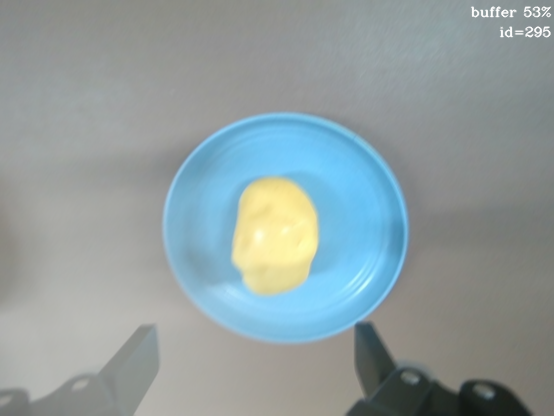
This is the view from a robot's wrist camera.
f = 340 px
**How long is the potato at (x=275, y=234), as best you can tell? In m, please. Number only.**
0.091

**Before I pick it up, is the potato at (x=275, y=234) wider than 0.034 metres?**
Yes

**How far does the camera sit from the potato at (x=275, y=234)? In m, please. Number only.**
0.239

